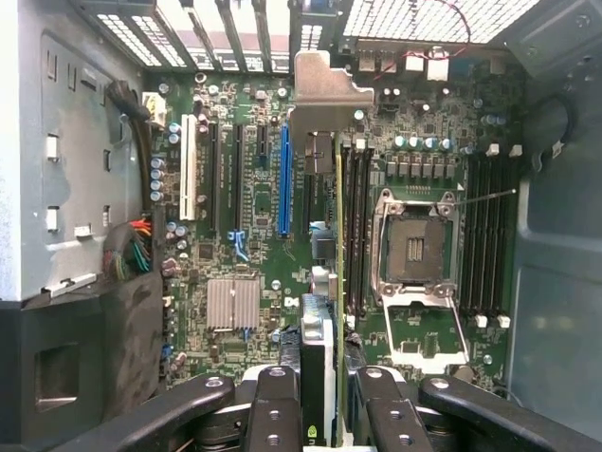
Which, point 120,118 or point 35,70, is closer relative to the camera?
point 35,70

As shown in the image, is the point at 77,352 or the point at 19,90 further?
the point at 77,352

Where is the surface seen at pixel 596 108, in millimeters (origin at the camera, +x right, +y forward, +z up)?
(200, 250, 79)

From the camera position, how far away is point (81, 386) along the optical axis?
7.88 inches

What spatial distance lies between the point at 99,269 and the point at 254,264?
0.400 feet

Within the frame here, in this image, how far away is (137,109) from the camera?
0.261 m

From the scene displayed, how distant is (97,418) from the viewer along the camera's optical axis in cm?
21.1

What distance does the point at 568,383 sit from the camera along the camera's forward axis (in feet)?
0.868

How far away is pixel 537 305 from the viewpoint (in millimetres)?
302

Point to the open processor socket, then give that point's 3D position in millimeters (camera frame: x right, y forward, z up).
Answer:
[415, 248], at (101, 328, -20)

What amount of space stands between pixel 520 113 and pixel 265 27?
23.4cm

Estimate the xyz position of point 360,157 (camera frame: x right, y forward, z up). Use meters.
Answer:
(0.051, 0.318, 0.058)

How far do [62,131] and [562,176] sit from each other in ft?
1.119

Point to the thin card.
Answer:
(320, 329)

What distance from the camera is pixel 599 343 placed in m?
0.240

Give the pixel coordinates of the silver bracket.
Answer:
(325,92)

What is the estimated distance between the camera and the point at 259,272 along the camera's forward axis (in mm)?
325

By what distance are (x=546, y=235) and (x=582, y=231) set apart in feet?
0.120

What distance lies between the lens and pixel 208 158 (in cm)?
31.8

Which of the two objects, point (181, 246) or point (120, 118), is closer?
point (120, 118)
